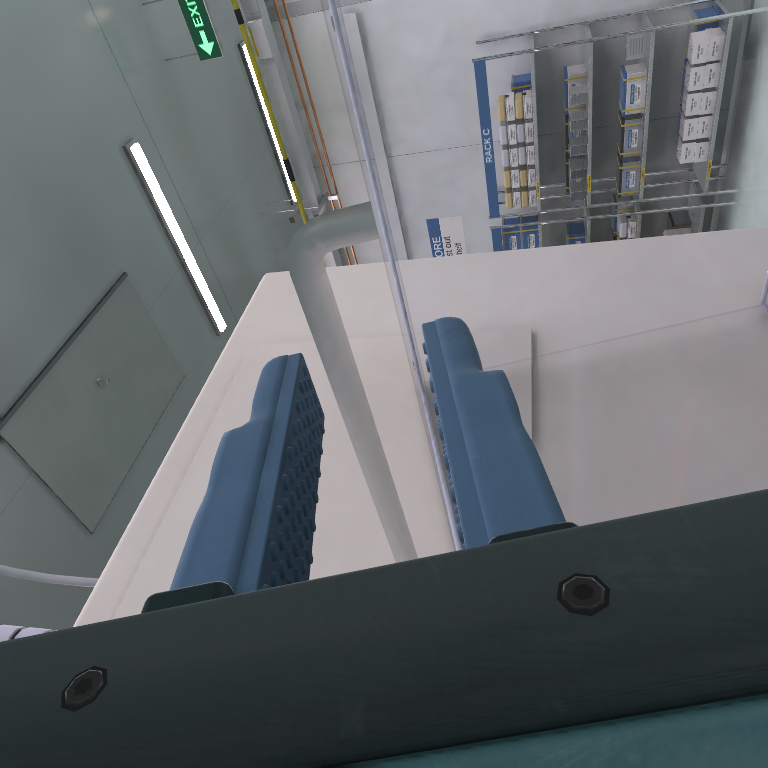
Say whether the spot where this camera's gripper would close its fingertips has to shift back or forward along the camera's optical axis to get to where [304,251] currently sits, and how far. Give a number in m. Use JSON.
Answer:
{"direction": "forward", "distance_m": 0.072}

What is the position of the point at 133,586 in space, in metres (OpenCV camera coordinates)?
(-0.241, 0.195, 0.590)

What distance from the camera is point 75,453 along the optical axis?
270.2cm

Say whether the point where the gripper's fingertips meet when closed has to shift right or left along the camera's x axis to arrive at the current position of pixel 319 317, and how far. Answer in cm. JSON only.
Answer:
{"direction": "left", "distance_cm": 2.3}

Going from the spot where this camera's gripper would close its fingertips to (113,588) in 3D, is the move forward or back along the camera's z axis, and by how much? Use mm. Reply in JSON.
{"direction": "forward", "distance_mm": 448}

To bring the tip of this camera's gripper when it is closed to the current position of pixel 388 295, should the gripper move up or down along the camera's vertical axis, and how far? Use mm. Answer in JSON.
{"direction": "up", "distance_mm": 123}

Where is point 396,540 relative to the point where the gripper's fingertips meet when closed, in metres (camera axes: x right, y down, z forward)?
(0.010, 0.092, 0.197)

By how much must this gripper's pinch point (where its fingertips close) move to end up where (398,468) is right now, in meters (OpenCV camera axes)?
(0.018, 0.090, 0.475)

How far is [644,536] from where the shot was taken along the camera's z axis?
0.061m

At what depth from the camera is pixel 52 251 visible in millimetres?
2635

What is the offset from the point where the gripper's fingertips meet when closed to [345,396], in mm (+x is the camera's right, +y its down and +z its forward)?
(-14, 9, 121)

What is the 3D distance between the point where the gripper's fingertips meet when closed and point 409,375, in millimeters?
578

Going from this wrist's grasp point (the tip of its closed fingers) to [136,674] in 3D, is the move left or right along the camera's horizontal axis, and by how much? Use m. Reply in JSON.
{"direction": "left", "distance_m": 0.022}

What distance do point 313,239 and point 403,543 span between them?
0.197 metres

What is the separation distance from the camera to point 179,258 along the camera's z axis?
3.520 m

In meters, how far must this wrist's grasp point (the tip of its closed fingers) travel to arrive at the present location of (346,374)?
0.114

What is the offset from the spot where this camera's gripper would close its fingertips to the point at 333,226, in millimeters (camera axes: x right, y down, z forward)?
(-15, -54, 68)

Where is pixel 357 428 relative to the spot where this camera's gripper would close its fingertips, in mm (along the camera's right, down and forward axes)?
(-9, 24, 135)
